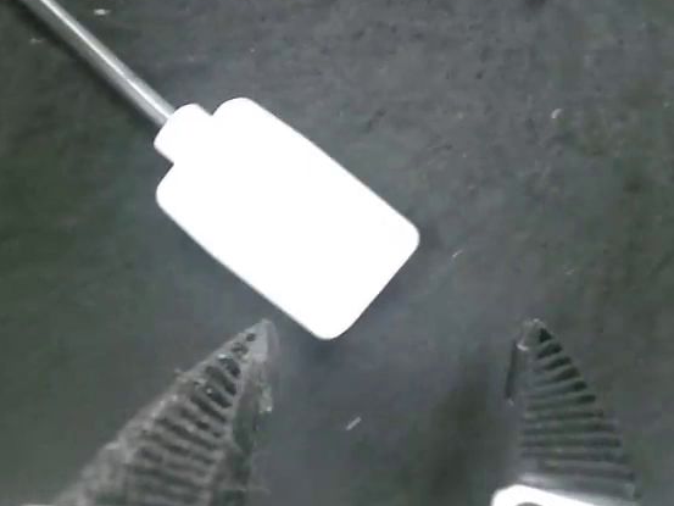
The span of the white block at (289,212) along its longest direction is 56 millimetres.
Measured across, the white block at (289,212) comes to 31 millimetres.
